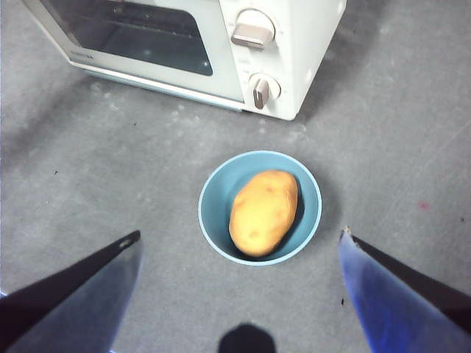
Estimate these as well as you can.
1. Robot, is the potato located at column 266, row 204 under 8 cm from your finger tips?
no
2. How much does the wrist need to advance for the fingertips to be even with the blue bowl located at column 229, row 178 (cm)? Reply in plain English.
Estimated 22.2 cm.
3. To center the gripper on the blue bowl located at column 229, row 178, go left or right? Reply in plain English.
Hmm, left.
